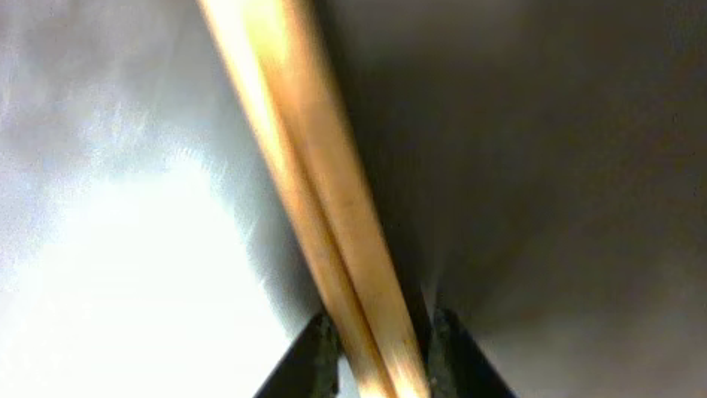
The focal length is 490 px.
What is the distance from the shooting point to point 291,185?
0.08m

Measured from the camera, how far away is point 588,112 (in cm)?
8.5

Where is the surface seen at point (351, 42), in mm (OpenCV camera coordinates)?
(0, -25, 76)

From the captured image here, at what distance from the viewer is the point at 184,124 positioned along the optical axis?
0.273ft

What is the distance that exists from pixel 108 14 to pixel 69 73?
1.3cm

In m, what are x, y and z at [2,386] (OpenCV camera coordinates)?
(-0.071, 0.038, 0.102)

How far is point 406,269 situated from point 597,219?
38 mm

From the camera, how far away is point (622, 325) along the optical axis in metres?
0.10

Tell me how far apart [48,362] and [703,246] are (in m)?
0.13

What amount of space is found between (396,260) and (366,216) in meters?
0.01

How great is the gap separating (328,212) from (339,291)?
16mm

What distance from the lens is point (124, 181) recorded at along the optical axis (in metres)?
0.09

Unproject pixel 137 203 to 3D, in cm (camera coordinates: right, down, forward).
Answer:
(-3.9, 0.1, 8.9)

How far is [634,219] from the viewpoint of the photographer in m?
0.09

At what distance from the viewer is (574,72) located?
0.08 m

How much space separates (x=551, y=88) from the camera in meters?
0.08

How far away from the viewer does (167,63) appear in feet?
0.26

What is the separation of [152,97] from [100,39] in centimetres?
1.3
